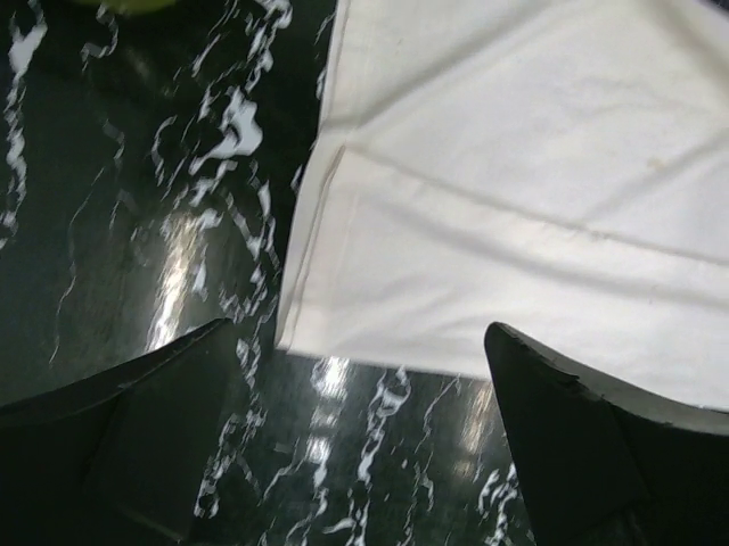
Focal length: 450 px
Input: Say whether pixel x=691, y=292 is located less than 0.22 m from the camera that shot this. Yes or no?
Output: No.
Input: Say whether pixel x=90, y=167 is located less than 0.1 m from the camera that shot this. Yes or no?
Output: No.
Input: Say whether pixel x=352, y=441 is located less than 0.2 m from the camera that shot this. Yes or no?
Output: No.
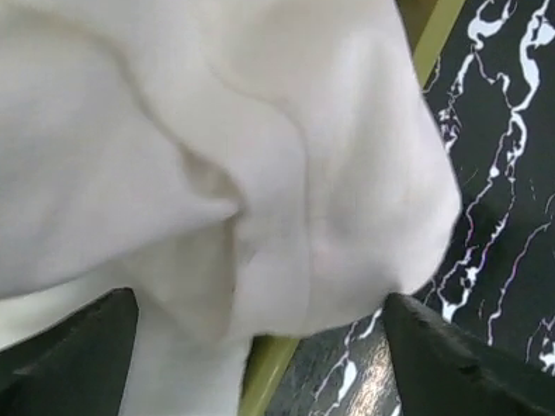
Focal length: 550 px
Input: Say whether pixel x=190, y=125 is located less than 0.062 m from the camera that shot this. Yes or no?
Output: No.
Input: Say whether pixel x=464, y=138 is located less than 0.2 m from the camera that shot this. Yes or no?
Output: No.
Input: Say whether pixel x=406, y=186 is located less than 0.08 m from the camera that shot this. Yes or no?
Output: No.
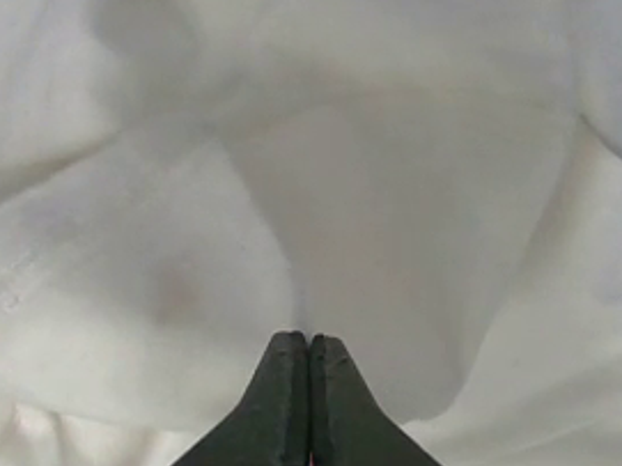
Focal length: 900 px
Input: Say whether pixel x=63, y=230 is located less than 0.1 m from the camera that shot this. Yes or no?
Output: No.
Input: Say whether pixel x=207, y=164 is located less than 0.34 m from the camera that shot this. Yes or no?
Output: Yes.
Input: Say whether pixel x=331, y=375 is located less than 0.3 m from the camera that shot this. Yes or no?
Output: Yes.
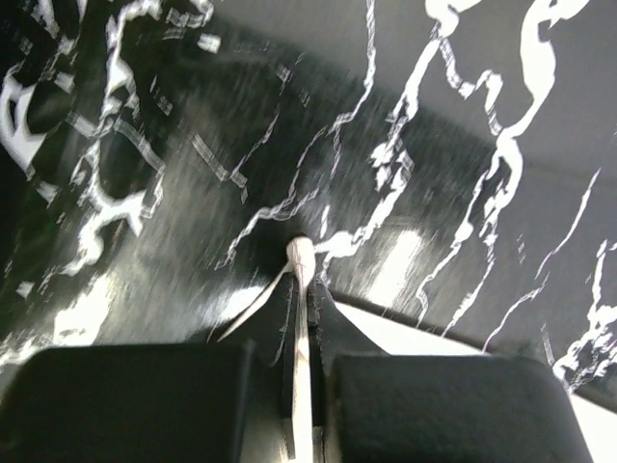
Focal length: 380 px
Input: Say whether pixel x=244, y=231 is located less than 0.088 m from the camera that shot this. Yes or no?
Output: No.
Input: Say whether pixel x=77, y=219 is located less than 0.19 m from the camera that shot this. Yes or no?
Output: Yes.
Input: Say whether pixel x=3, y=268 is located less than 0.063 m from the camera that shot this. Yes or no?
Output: No.
